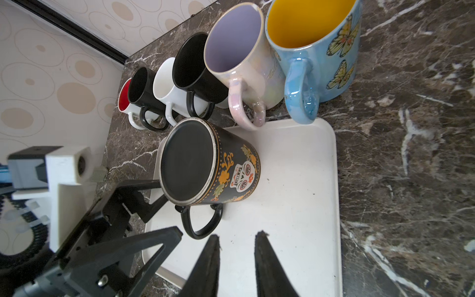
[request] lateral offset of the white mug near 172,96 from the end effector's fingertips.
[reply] Best guess: 116 millimeters left.
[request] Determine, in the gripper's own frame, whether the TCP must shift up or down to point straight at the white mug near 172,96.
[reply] The gripper should go up.
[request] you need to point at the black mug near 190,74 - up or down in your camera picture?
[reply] Up, toward the black mug near 190,74.
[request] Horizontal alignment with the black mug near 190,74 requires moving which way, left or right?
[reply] From what I can see, left.
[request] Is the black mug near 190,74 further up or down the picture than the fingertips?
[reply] In the picture, the black mug near 190,74 appears further up.
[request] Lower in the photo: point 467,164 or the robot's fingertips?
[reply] In the photo, the robot's fingertips appear lower than point 467,164.
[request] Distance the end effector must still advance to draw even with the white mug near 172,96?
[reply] About 252 millimeters, forward only.
